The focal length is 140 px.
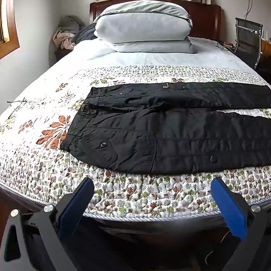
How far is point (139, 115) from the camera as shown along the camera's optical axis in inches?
16.79

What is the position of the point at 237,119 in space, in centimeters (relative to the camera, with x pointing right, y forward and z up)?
(34.3, 38.9, 5.8)

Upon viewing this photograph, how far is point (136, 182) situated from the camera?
1.007 ft

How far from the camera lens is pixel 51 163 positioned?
0.340m

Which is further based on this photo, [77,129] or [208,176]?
[77,129]

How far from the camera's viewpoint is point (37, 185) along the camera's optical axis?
1.004 ft

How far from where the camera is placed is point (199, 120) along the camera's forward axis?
40.6cm

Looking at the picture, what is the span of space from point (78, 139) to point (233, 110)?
0.543m

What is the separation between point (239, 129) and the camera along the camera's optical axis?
363 millimetres

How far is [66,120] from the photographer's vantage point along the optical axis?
0.462m

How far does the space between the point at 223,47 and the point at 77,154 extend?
183.8 centimetres

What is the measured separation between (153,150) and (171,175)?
0.073m

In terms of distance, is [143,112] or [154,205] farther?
[143,112]

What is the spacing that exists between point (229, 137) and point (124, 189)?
0.319 m

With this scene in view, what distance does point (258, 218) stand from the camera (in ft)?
0.149

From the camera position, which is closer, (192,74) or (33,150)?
(33,150)

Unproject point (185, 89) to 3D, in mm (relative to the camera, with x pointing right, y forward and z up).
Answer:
(202, 540, 190)
